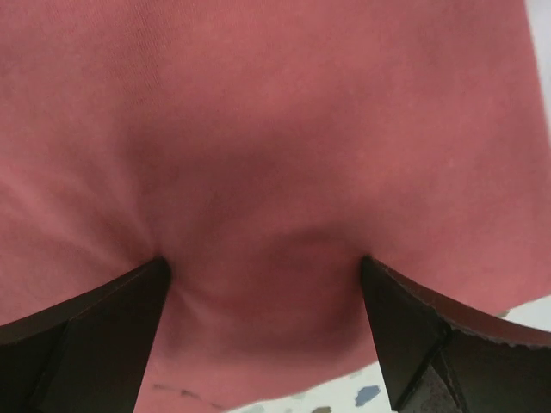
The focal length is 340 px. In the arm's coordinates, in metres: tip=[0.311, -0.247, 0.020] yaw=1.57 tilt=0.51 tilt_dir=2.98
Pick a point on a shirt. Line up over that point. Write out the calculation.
Shirt: pixel (275, 129)
Spot straight below the gripper: (262, 264)
Gap right in the image ≈ 0.005 m
Gap up in the image ≈ 0.059 m
Image right, in the arm's axes = (cos(yaw), sin(yaw)) = (cos(1.57), sin(1.57)) = (0.001, 1.000)
Image up, in the arm's axes = (-sin(yaw), cos(yaw)) = (-1.000, 0.001)
Move = gap right × image right + gap up × image up = 0.005 × (0.001, 1.000) + 0.059 × (-1.000, 0.001) = (-0.059, 0.005) m
New position = tip + move = (0.311, -0.247) + (-0.059, 0.005) = (0.252, -0.242) m
Distance to move = √((-0.059)² + 0.005²) = 0.059 m
Lined up to begin with (within 0.02 m)? 0.059 ≥ 0.02, so no
